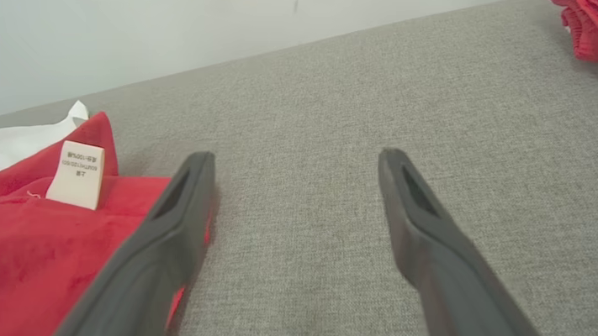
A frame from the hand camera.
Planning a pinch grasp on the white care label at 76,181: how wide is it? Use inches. 1.0 in.
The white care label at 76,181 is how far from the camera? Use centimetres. 21.2 cm.
